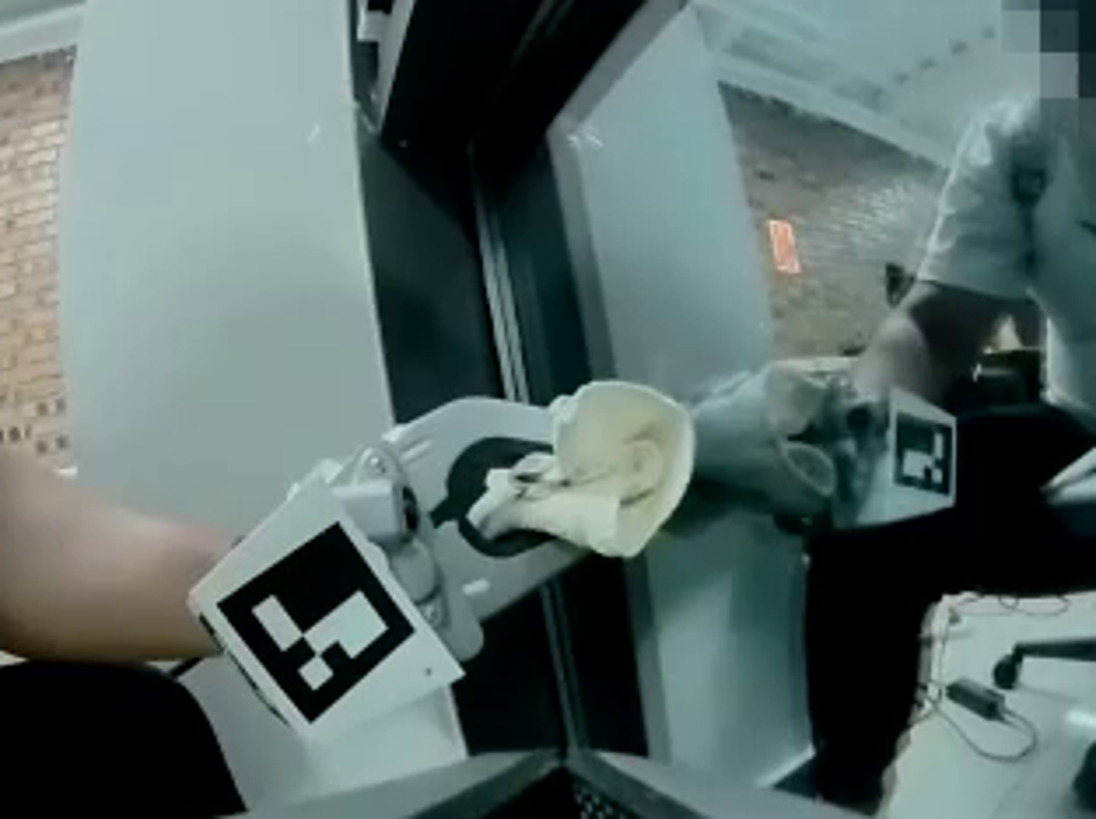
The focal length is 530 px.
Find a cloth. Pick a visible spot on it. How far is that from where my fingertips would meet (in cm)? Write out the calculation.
Where the fingertips would meet: at (534, 728), depth ≈ 10.7 cm
Cloth: at (604, 463), depth ≈ 22.6 cm
Ahead = object depth − fingertip depth = 22.6 − 10.7 = 11.9 cm
Right of the fingertips ≈ 2.3 cm
Down from the fingertips ≈ -6.0 cm
Straight-line distance = √(ahead² + right² + down²) = √(11.9² + 2.3² + (-6.0)²) = 13.5 cm
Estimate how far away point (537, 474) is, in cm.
23.4
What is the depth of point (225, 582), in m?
0.146
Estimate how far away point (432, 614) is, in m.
0.201
